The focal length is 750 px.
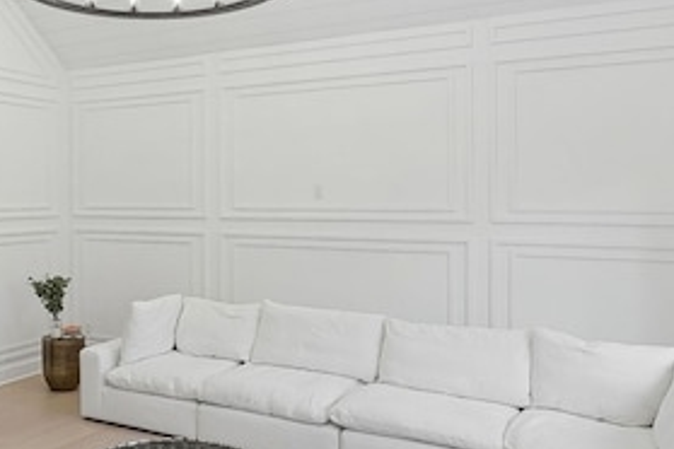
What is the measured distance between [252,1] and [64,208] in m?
3.87

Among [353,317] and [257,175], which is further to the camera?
[257,175]

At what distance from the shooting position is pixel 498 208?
540cm

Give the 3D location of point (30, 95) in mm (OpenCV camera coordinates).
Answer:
(-2663, -1124, 6085)

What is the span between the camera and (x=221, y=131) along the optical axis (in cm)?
612

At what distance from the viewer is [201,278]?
6.28 metres

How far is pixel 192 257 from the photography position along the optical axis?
6.30 meters

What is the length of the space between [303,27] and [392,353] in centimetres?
249

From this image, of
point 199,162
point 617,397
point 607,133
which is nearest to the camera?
point 617,397

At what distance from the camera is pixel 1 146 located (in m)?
5.77

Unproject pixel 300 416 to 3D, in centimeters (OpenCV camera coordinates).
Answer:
(-24, 109, 443)

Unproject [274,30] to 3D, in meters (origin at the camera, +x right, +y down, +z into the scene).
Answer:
(-0.50, -1.51, 5.73)

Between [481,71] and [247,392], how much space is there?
2.68 meters

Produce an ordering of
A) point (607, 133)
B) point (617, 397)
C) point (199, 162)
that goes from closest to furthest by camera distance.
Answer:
point (617, 397) → point (607, 133) → point (199, 162)

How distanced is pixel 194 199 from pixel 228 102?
2.83 ft

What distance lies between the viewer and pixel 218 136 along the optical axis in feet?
20.1

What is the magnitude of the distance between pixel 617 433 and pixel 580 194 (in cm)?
165

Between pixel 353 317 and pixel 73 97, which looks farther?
pixel 73 97

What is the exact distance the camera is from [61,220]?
655 centimetres

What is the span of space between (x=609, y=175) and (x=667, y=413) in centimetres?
179

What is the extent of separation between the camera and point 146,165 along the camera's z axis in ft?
20.9

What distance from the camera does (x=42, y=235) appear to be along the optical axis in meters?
6.31

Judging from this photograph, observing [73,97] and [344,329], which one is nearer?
[344,329]
